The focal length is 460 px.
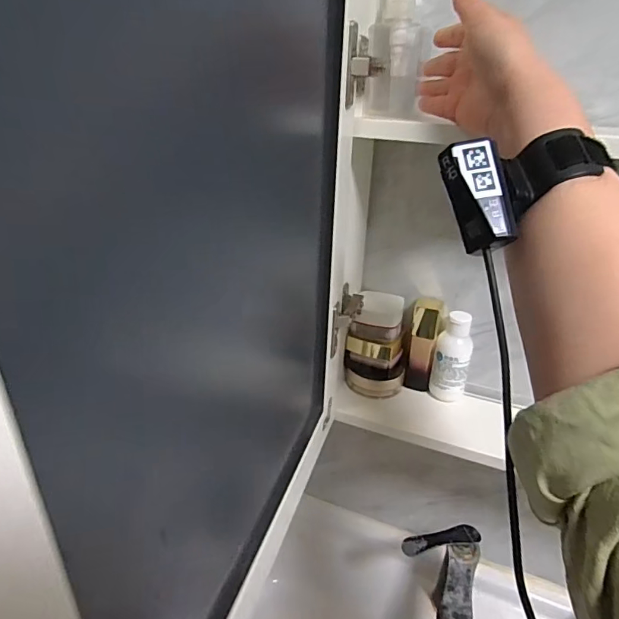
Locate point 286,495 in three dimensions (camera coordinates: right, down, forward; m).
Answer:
(-0.021, 0.167, 0.413)

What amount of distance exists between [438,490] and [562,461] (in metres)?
0.538

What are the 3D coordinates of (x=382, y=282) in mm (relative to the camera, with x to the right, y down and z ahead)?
(95, -35, 604)

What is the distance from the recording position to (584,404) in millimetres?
223

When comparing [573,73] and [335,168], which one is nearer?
[335,168]

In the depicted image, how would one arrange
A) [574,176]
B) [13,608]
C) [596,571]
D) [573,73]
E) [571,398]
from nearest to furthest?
[13,608] → [596,571] → [571,398] → [574,176] → [573,73]

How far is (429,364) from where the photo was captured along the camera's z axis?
59.2 centimetres

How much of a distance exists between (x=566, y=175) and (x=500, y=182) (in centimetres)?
3.7

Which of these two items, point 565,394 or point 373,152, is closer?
point 565,394

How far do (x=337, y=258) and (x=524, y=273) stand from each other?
0.627 feet

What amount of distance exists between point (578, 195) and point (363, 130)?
21.6cm

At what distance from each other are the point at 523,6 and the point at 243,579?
556 millimetres

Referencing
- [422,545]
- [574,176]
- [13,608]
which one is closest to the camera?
[13,608]

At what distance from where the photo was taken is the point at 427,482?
2.369 ft

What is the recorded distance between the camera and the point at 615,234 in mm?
248

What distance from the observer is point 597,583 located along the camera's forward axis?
200 mm

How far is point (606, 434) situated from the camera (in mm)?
212

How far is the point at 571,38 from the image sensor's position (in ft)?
1.421

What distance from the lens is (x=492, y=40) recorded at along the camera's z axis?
1.068ft

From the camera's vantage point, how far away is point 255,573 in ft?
1.152

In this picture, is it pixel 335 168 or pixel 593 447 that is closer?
pixel 593 447

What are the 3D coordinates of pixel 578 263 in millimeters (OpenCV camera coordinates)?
(146, -25, 250)

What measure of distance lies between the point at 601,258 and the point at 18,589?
0.286 meters
